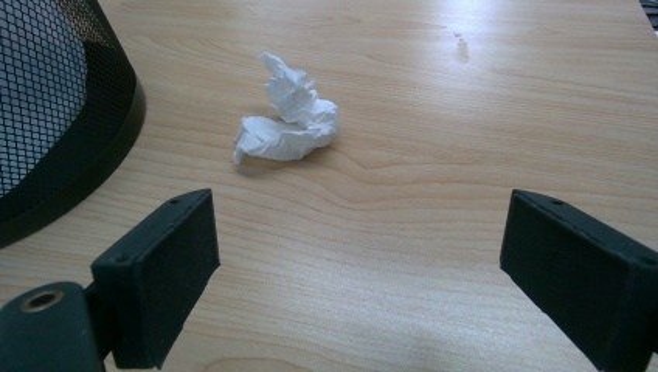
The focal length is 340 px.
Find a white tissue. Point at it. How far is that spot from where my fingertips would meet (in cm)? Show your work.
Where the fingertips would meet: at (355, 205), depth: about 11.2 cm
White tissue: at (275, 140), depth: about 18.2 cm
Ahead = object depth - fingertip depth = 18.2 - 11.2 = 7.0 cm
Right of the fingertips: about -3.7 cm
Down from the fingertips: about -3.1 cm
Total distance = sqrt(ahead^2 + right^2 + down^2) = sqrt(7.0^2 + (-3.7)^2 + (-3.1)^2) = 8.5 cm
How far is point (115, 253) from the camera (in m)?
0.063
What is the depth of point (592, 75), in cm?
22.9
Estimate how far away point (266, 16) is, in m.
0.311
